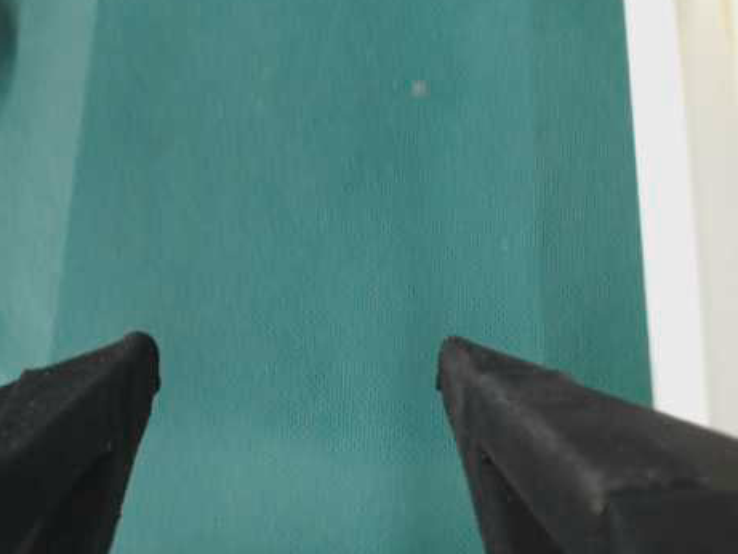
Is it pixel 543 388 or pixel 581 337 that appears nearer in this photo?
pixel 543 388

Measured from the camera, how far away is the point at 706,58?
10.33 inches

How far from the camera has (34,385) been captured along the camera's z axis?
0.119 m

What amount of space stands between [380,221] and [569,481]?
6.02 inches

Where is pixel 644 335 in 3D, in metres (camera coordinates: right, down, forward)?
(0.065, 0.014, 0.250)

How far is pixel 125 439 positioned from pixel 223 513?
101mm

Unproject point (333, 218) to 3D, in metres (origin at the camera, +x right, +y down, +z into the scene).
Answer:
(-0.008, -0.014, 0.250)

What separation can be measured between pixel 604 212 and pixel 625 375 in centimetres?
4.0

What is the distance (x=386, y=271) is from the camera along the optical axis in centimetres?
24.9

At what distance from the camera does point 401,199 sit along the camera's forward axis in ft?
0.829

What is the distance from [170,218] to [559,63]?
0.339 ft

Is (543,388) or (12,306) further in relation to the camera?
(12,306)

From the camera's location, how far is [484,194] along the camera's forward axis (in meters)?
0.254

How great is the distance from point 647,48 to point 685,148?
22 millimetres

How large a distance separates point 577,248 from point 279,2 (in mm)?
95

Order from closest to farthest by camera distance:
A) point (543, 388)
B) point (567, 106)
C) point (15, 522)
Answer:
1. point (15, 522)
2. point (543, 388)
3. point (567, 106)

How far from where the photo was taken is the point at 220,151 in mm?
252

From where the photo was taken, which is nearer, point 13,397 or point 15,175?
point 13,397

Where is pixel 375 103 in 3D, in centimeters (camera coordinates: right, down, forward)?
(0.2, -4.2, 25.7)

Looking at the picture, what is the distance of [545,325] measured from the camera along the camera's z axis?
24.8 centimetres

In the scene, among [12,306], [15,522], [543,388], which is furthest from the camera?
[12,306]

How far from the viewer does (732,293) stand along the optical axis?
0.822ft

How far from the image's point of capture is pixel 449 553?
236 millimetres
